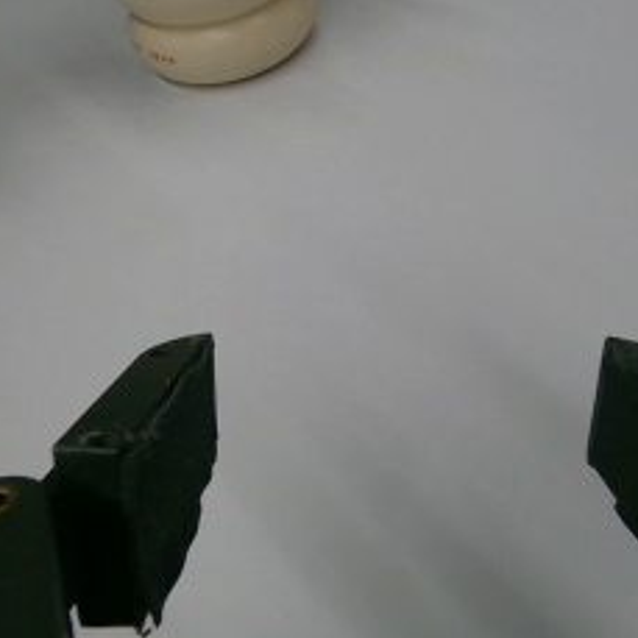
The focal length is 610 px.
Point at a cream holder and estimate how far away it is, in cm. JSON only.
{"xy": [213, 40], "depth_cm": 29.9}
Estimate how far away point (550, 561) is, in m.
0.166
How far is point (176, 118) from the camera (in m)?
0.312
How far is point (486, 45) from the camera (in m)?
0.310
